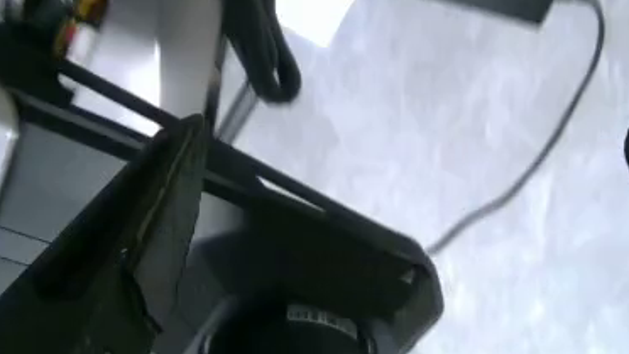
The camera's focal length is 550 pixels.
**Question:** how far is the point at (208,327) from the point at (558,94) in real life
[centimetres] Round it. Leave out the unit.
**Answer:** 58

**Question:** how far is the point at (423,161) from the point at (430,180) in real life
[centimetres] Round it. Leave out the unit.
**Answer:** 4

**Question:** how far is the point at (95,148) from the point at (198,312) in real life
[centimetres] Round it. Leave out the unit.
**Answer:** 9

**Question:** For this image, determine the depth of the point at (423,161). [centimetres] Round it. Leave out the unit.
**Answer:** 77

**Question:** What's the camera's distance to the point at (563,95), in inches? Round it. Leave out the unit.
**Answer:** 27

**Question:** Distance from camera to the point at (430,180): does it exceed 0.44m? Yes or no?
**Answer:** yes

